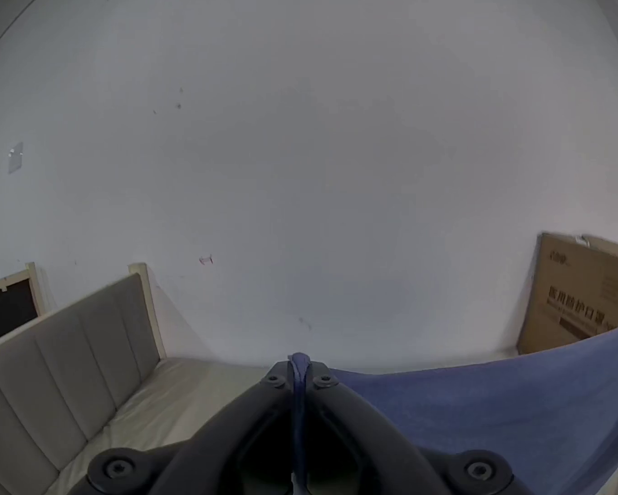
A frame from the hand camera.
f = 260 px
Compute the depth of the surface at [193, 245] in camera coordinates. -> 828 millimeters, roughly.
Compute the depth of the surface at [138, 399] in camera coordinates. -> 616 millimeters, roughly.
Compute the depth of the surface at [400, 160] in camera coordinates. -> 737 millimeters, roughly.
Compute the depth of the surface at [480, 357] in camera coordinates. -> 832 millimeters, roughly.
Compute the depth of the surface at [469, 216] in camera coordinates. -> 754 millimeters, roughly.
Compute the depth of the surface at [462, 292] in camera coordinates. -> 806 millimeters, roughly.
